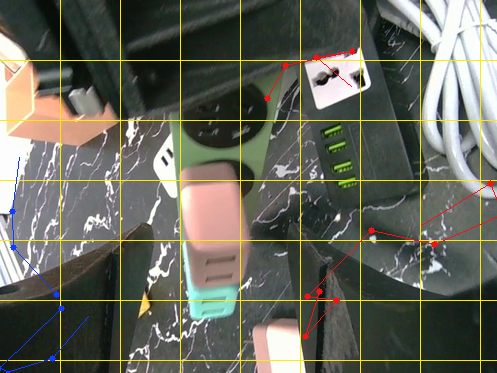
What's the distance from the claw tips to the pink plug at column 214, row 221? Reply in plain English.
Distance from the claw tips to the pink plug at column 214, row 221 is estimated at 11 mm.
